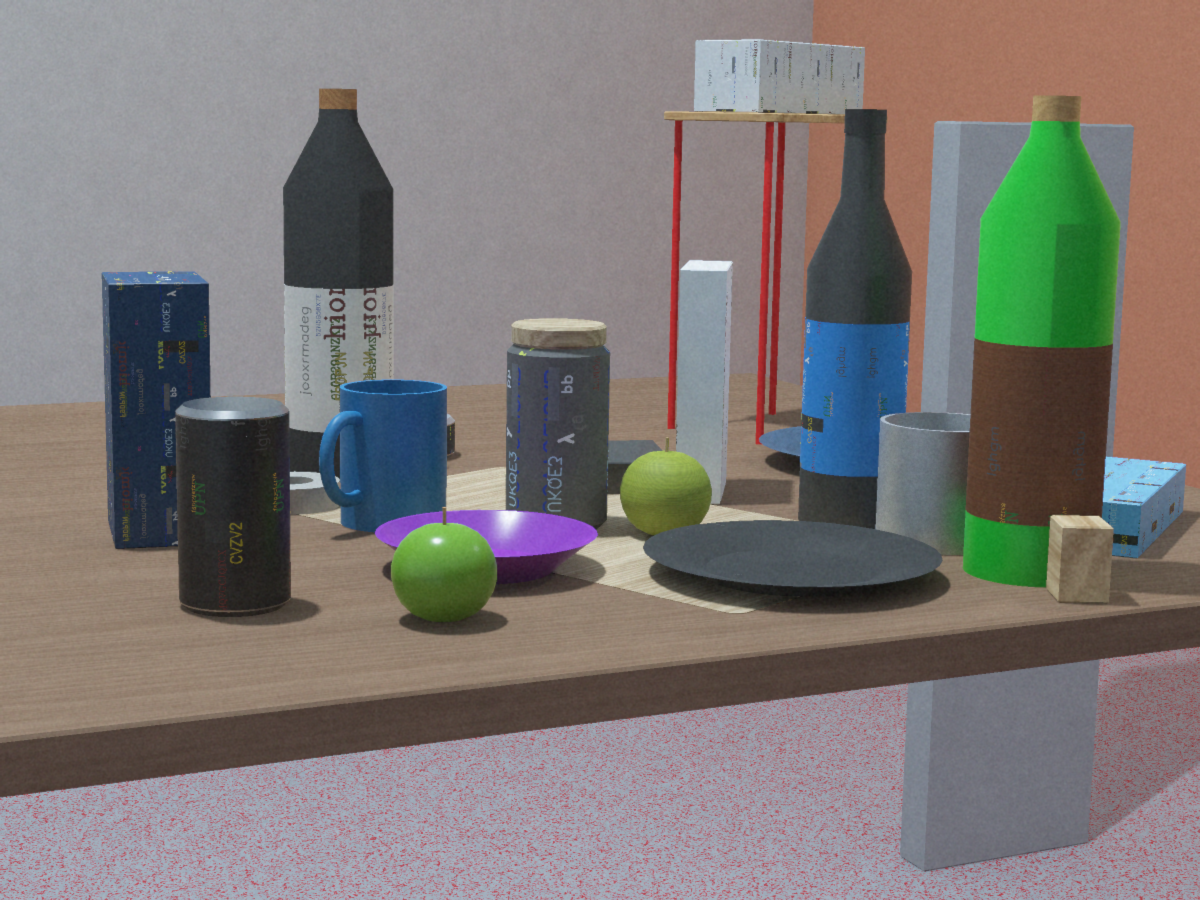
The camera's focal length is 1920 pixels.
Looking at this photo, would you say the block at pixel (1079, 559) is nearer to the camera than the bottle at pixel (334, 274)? yes
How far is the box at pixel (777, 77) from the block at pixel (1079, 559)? 2 feet
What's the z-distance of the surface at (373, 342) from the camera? 5 feet
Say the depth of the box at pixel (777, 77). 6 feet
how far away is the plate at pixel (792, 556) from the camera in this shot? 4 feet
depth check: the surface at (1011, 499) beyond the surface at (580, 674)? yes
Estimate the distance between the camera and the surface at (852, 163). 4 feet
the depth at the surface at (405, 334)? 16 feet
